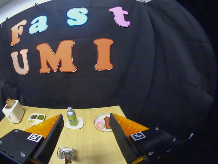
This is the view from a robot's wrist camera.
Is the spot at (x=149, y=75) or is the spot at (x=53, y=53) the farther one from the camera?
The spot at (x=149, y=75).
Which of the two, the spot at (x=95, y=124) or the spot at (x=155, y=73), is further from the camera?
The spot at (x=155, y=73).
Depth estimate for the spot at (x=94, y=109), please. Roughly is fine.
763mm.
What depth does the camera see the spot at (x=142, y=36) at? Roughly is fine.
710mm.
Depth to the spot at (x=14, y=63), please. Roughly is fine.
512mm.
